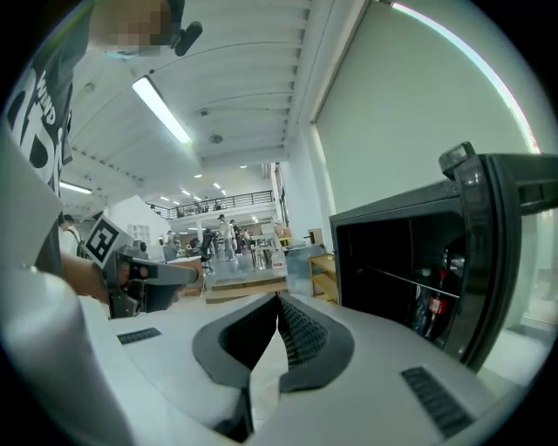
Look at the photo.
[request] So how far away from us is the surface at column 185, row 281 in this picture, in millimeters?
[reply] About 162 mm from the camera.
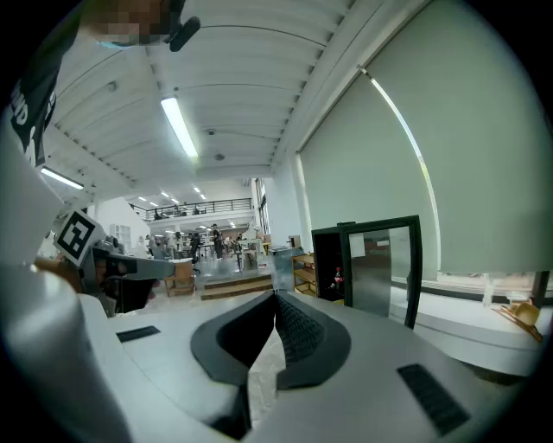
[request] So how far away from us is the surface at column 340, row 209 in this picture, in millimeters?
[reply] About 1553 mm from the camera.
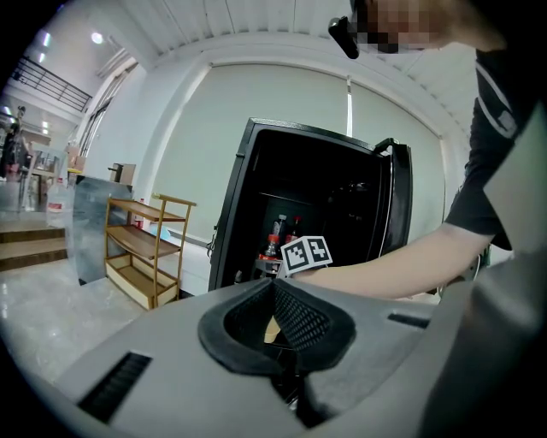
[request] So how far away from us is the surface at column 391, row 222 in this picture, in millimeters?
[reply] About 217 mm from the camera.
